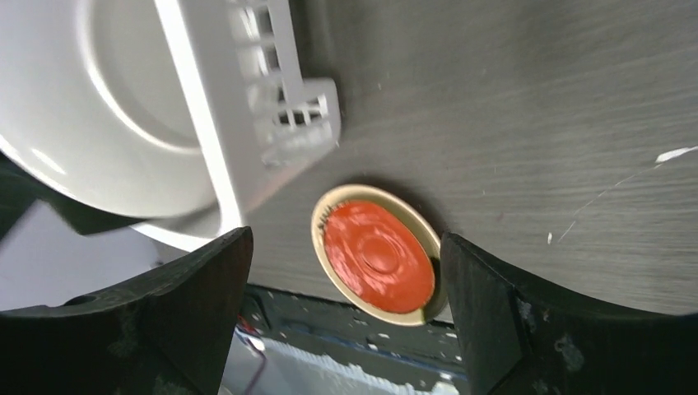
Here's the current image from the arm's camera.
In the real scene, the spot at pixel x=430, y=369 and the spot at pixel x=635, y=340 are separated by 37.4 cm, point to point.
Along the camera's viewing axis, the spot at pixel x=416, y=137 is 27.4 cm out.
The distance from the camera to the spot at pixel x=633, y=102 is 18.9 cm.
